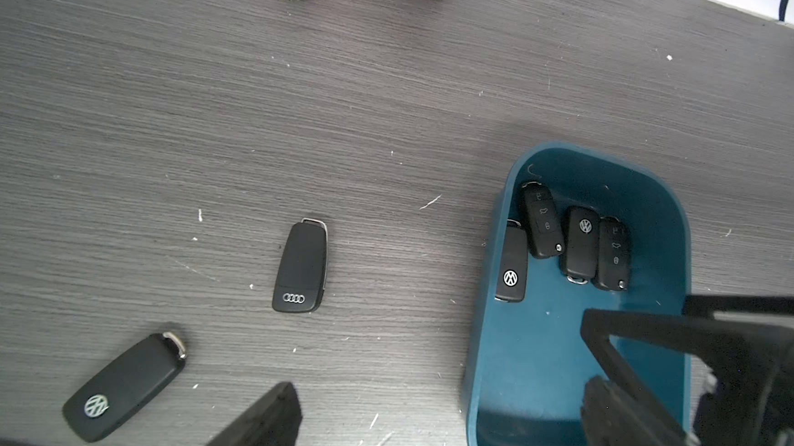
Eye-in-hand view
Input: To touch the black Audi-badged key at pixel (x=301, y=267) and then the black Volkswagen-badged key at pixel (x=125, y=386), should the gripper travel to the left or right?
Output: left
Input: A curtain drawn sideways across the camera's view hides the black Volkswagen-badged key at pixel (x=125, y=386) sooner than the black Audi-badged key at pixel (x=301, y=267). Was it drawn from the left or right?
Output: left
